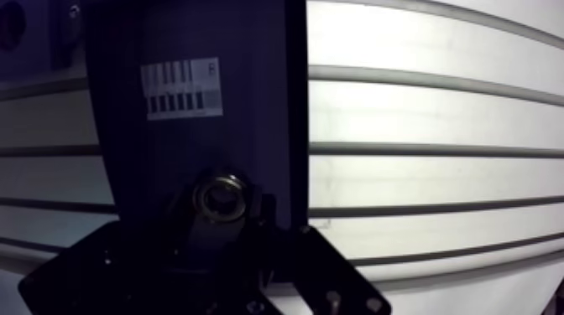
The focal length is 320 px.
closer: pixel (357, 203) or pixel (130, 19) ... pixel (130, 19)
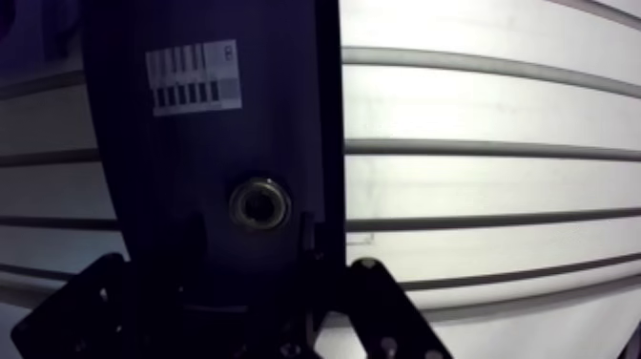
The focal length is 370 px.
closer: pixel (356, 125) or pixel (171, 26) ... pixel (171, 26)
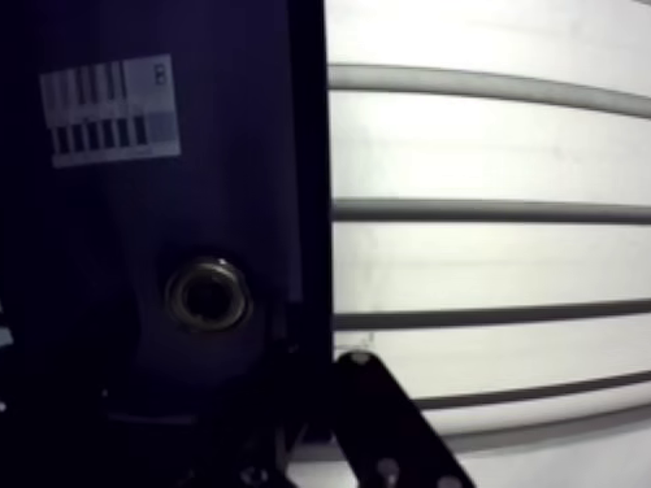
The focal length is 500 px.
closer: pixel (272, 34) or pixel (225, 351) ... pixel (272, 34)
